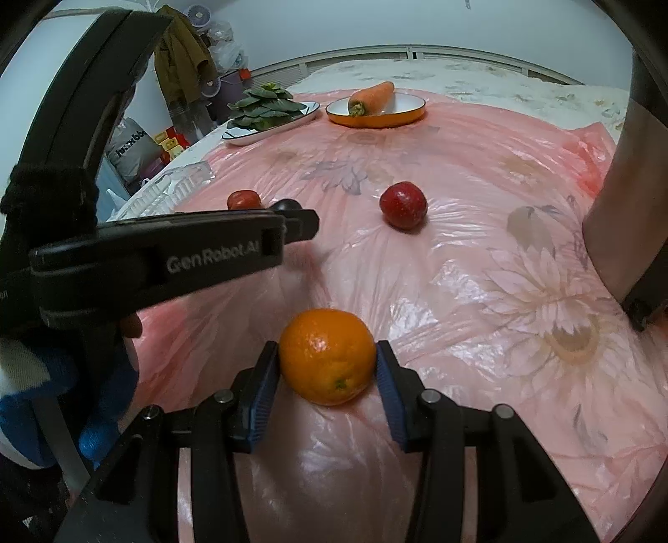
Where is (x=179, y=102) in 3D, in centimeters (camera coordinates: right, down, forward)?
(-99.5, -119.9, 120.2)

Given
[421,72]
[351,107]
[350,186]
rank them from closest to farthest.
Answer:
[350,186] → [351,107] → [421,72]

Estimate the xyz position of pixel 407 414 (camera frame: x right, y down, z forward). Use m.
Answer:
(0.024, 0.041, 0.068)

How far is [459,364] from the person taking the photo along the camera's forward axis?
0.111 m

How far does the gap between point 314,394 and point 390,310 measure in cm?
6.6

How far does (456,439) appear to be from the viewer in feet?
0.172

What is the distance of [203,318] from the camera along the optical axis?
0.161m

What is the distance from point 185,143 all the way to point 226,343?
1.894 m

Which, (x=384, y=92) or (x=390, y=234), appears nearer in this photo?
(x=390, y=234)

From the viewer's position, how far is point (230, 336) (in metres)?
0.148

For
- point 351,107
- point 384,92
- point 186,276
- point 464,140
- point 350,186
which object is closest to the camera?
point 186,276

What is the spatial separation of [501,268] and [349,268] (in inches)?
4.02

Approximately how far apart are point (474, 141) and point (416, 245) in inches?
8.26

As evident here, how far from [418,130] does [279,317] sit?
0.305m

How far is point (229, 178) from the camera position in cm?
28.8

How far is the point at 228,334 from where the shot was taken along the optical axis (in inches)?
5.88

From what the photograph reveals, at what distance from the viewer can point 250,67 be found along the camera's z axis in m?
1.483

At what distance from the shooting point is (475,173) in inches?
7.98

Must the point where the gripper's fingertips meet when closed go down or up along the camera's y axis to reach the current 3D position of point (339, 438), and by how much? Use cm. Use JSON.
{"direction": "down", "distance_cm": 3.5}

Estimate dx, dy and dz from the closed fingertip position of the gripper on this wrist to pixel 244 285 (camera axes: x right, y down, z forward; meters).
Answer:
(-0.058, -0.032, 0.044)

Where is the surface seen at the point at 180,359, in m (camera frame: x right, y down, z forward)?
(-0.095, 0.052, 0.142)

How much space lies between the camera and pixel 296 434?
105mm

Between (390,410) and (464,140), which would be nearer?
(390,410)

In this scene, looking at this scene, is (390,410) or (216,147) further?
(216,147)

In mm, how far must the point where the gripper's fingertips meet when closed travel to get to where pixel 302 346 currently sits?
32

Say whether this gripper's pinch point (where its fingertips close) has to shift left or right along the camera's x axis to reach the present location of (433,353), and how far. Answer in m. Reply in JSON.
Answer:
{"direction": "right", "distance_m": 0.053}

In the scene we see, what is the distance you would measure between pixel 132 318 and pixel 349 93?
0.560m
